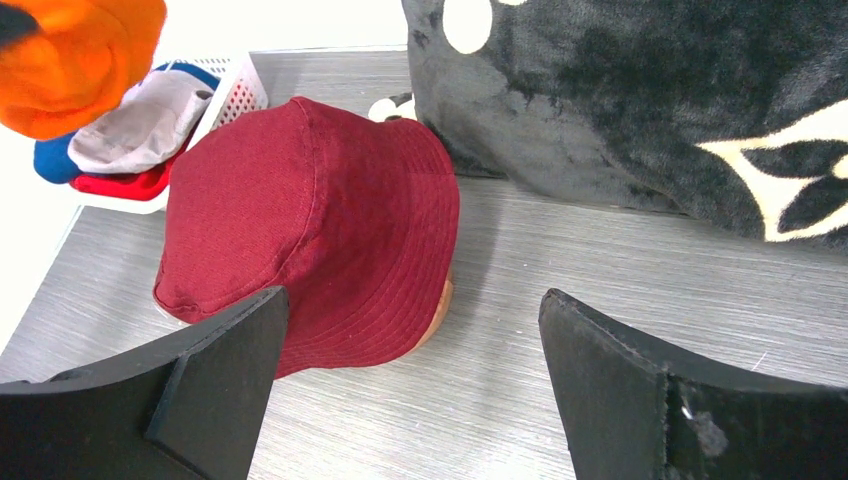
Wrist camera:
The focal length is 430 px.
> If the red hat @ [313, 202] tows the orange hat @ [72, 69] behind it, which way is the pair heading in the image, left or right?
Right.
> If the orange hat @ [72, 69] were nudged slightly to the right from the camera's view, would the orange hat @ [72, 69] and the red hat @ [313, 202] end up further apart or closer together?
Closer together.
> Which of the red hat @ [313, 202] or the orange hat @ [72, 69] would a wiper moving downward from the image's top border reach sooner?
The orange hat.
